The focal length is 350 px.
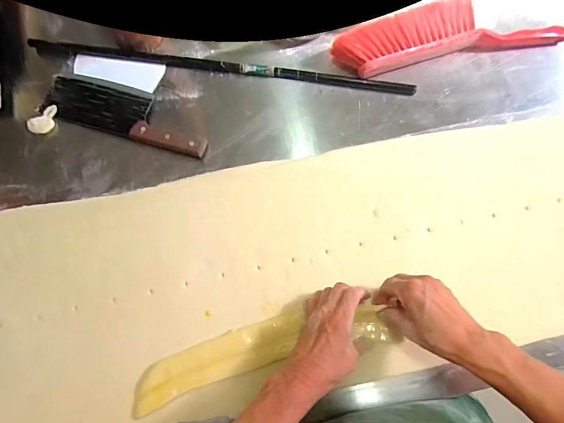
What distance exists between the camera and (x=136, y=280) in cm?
50.4

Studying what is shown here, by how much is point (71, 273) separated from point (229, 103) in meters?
0.346

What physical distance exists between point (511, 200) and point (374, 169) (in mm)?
205

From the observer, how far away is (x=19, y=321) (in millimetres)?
502

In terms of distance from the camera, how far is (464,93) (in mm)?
563

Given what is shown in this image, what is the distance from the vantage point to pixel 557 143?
509mm

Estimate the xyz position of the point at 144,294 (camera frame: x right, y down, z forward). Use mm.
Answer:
(-187, 114, 497)

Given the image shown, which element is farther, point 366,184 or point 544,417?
point 366,184

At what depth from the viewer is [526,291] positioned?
0.449 m

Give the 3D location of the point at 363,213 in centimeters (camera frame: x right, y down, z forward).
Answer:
(12.1, 0.3, 50.4)

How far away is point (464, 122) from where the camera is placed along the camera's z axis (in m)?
0.547

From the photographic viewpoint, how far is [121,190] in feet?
1.826

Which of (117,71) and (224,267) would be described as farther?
(117,71)

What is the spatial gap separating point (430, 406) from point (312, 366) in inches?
6.30

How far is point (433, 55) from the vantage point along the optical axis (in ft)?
1.833

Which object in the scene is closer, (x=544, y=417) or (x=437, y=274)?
(x=544, y=417)

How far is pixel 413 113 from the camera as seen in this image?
557mm

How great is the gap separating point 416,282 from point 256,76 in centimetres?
42.4

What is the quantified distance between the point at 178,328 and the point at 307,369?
199 mm

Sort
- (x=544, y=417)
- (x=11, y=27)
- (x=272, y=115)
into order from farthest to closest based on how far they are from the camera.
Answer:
(x=11, y=27) → (x=272, y=115) → (x=544, y=417)

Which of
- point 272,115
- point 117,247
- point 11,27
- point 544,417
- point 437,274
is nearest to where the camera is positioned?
point 544,417

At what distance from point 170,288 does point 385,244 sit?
0.307 meters

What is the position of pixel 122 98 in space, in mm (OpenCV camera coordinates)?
(-261, -187, 601)
